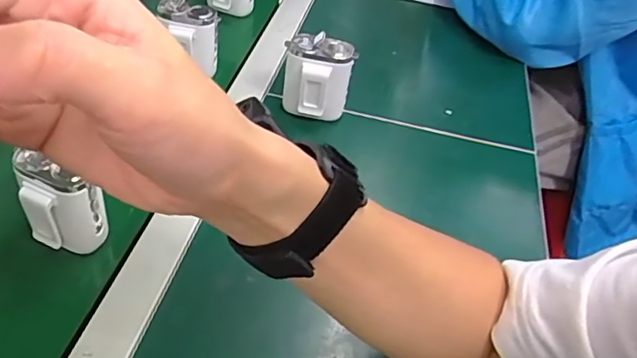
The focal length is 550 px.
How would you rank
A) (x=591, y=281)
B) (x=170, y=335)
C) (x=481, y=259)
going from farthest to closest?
(x=170, y=335) → (x=481, y=259) → (x=591, y=281)

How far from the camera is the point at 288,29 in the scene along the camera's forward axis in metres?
0.72

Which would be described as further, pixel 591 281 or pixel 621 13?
pixel 621 13

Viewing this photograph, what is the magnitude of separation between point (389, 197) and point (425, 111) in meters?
0.14

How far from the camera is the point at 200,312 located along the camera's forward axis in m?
0.40

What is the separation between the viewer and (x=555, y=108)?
84.4 centimetres

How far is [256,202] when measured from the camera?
0.713ft

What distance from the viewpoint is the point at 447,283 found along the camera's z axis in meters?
0.31

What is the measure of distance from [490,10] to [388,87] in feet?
0.56

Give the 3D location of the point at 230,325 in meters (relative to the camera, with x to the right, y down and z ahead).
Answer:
(-0.065, 0.107, 0.402)

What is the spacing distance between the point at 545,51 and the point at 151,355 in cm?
60.2

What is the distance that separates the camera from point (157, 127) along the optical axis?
15.8 cm

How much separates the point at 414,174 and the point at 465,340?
26.2 cm

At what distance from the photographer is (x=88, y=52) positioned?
0.14m

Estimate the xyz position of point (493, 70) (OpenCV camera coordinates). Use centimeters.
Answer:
(22.1, -14.0, 72.8)

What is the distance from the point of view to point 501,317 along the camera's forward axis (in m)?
0.33

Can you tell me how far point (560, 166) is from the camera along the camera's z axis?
0.87 meters

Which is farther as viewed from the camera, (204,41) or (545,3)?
(545,3)

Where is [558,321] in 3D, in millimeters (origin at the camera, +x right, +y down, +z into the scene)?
(122, 73, 305)

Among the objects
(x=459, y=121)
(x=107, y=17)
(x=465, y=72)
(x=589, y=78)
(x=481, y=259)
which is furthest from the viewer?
(x=589, y=78)

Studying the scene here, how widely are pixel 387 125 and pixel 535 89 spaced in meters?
0.36

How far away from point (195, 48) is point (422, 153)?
0.27m

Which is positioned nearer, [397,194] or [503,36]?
[397,194]
